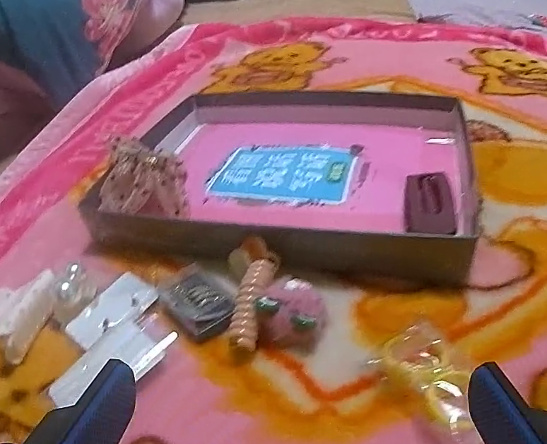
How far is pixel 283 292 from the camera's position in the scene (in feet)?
0.801

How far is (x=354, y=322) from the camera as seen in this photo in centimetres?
25.1

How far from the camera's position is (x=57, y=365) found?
250 mm

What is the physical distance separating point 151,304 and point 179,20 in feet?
3.545

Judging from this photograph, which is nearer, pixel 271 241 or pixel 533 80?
pixel 271 241

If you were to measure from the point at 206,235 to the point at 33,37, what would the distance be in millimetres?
476

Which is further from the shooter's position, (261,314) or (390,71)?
(390,71)

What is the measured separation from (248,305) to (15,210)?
1.127 feet

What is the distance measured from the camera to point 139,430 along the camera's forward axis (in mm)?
206

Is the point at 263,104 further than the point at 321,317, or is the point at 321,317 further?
the point at 263,104

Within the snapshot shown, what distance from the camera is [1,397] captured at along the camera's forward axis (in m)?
0.231

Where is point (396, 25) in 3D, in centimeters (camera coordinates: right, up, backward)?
(22.0, 36.4, -71.5)

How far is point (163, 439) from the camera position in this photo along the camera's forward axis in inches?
7.91

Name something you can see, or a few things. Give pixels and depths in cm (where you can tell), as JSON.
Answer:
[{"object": "pink bow", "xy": [143, 183], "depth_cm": 34.1}, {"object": "maroon hair clip", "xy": [428, 202], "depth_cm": 29.7}, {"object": "shallow brown box", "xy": [305, 252], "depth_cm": 28.0}, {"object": "bag", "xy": [428, 373], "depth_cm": 19.6}, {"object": "coiled hair tie", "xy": [251, 303]}, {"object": "dark grey clip", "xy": [201, 309], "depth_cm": 25.3}]

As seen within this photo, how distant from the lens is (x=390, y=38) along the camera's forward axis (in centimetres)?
68.1

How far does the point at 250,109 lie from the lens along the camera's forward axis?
48.2 cm

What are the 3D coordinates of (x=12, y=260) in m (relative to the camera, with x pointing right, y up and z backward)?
(-0.248, -0.033, -0.356)

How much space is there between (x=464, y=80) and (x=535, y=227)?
306 millimetres
